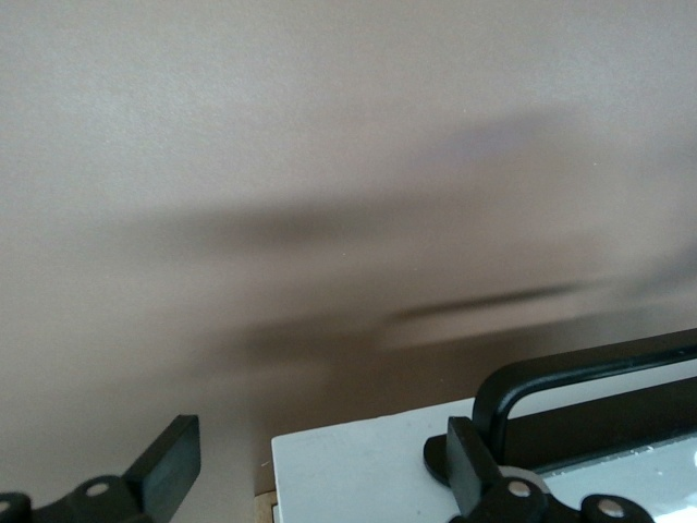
Estimate the distance from the camera to the handle seen at (566, 376). I need it in millimetres. Leave out the unit. Answer: 163
Estimate the distance from the camera to point (356, 156). I need it in millimetres. Leave out the unit. Answer: 267
Estimate the distance from the camera to point (429, 51). I need it in millimetres. Leave out the unit. Answer: 262
Estimate the distance from the camera to point (99, 424). I need it in millimetres. Leave out the unit. Answer: 265
Estimate the distance from the camera to point (394, 178). I need it in millimetres. Leave out the unit. Answer: 277
Estimate the distance from the camera to point (351, 488). I need it in millimetres. Leave out the unit. Answer: 170
